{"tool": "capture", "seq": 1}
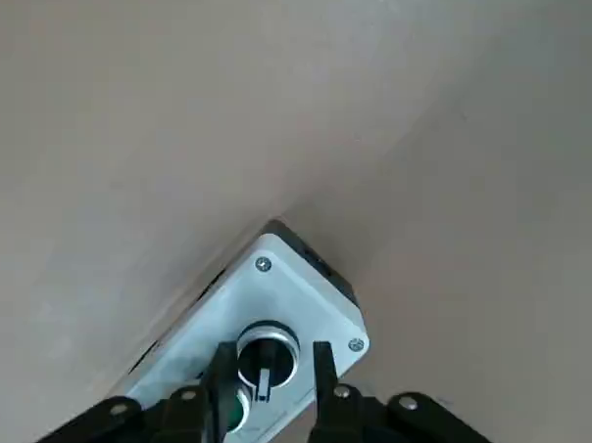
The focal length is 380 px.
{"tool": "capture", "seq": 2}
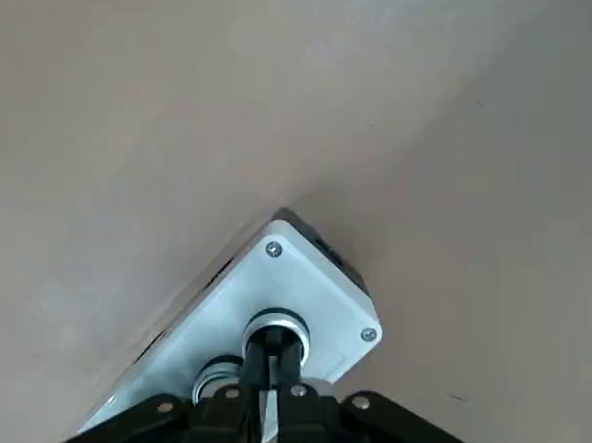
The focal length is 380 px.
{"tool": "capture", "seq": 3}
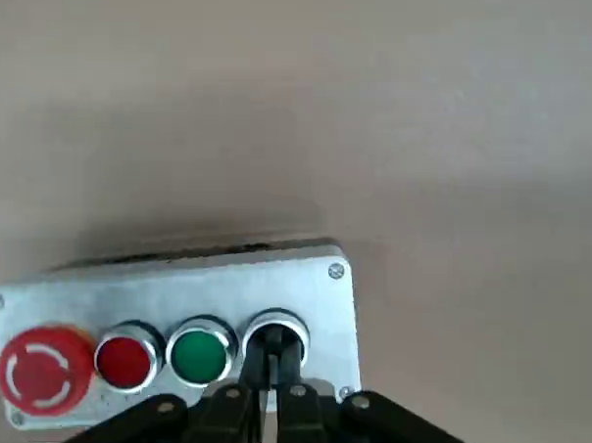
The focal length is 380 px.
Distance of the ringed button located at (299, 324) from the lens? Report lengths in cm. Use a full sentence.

The depth of the ringed button located at (299, 324) is 16.1 centimeters.

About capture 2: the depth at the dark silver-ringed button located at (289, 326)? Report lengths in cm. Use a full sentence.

Seen from the camera, the dark silver-ringed button located at (289, 326) lies at a depth of 15.7 centimeters.

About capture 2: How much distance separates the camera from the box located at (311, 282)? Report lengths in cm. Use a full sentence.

The distance between the camera and the box located at (311, 282) comes out to 16.3 centimeters.

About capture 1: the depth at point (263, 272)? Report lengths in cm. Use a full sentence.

Point (263, 272) is at a depth of 16.6 centimeters.

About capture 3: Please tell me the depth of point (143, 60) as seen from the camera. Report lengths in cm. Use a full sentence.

Along the camera's viewing axis, point (143, 60) is 22.3 centimeters out.

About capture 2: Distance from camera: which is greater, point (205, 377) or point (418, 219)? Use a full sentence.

Between point (205, 377) and point (418, 219), the greater distance from the camera belongs to point (418, 219).

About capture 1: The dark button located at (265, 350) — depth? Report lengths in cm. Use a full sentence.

The dark button located at (265, 350) sits 16.2 centimeters from the camera.

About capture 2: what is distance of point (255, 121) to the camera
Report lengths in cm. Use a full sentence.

The scene depth at point (255, 121) is 21.4 centimeters.

